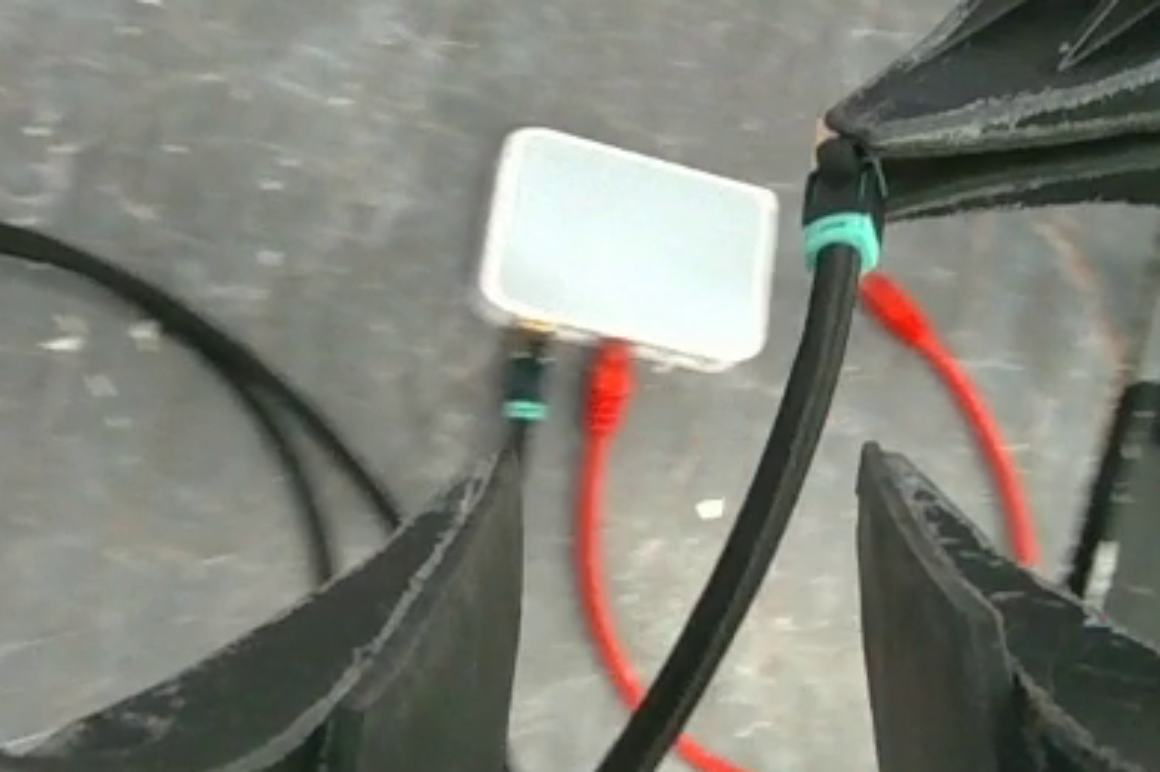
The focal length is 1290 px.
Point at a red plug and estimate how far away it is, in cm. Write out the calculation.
Position in the image: (611, 365)
Edges: (602, 439), (616, 340)
Apparent size = √((616 - 602)² + (439 - 340)²) = 100 px
Actual size ≈ 3.6 cm
Depth = focal length · actual size / apparent size = 1290 · 3.6 / 100 = 46.4 cm
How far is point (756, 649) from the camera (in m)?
0.466
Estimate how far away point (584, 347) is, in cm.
47.1
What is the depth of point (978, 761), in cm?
7.5
